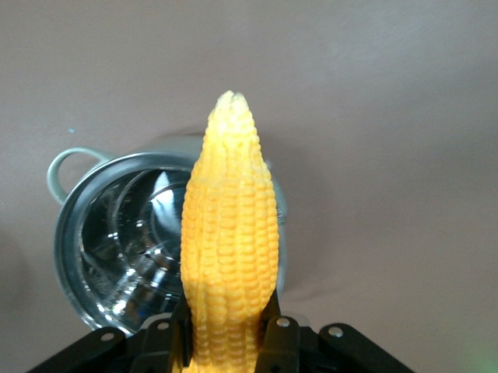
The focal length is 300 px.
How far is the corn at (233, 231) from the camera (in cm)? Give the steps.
Actual size ≈ 4.2 cm
Endpoints: (181, 231), (277, 231)
Size in the image = 277 − 181 = 96 px
Distance from the camera = focal length × actual size ÷ size in the image = 300 × 4.2 ÷ 96 = 13.1 cm
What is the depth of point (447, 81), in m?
0.371
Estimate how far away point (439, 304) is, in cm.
45.0
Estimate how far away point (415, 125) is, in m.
0.387
